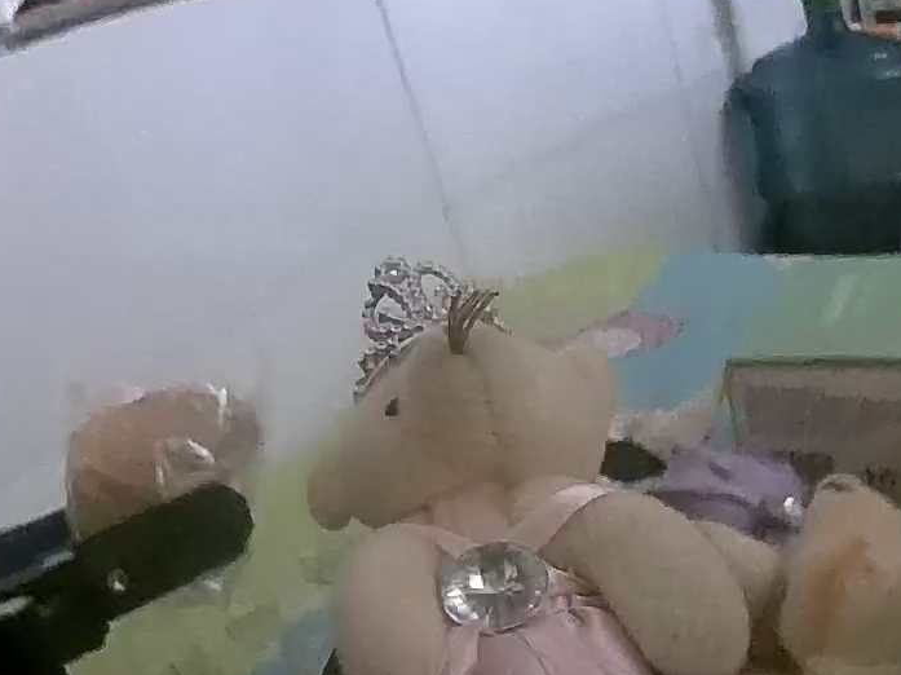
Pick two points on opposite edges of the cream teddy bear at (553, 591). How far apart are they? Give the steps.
Physical size ≈ 5.5 cm
Edge pixels: (336, 633), (727, 558)
Size in pixels = sqrt((727 - 336)^2 + (633 - 558)^2) = 398 px
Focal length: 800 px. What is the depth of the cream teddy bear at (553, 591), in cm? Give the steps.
Depth = focal length * physical size / size in pixels = 800 * 5.5 / 398 = 11.1 cm
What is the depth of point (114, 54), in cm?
32.6
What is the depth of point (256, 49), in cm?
39.6
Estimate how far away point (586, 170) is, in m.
0.680
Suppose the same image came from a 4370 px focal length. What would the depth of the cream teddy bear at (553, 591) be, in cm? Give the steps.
Depth = focal length * physical size / size in pixels = 4370 * 5.5 / 398 = 60.4 cm
